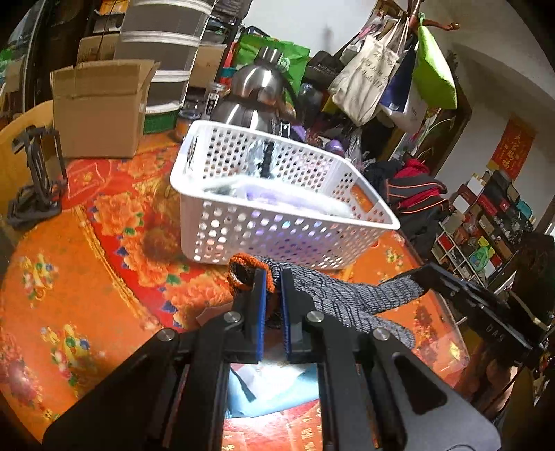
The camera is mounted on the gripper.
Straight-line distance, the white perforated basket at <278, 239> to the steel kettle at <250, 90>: 12.5 in.
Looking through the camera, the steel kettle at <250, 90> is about 14.6 in away.
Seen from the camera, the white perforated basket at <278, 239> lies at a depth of 9.2 in.
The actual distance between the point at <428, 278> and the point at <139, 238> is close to 13.5 in.
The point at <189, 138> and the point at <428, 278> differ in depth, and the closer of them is the point at <428, 278>.
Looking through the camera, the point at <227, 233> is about 8.4 in away.
